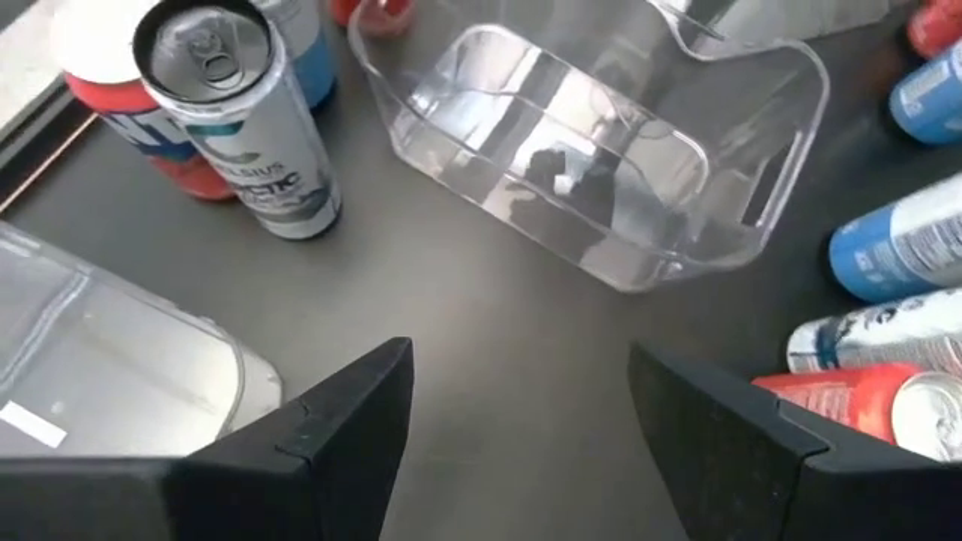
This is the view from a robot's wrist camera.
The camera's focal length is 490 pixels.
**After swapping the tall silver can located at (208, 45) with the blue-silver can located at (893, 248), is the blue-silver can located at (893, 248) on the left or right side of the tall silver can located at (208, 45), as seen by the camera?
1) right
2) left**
2

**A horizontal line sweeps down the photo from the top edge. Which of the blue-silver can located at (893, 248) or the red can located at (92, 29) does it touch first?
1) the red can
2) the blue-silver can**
1

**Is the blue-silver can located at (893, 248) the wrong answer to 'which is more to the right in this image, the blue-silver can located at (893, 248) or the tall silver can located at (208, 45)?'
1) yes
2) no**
2

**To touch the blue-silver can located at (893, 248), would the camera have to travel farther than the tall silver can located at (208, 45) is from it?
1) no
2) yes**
2

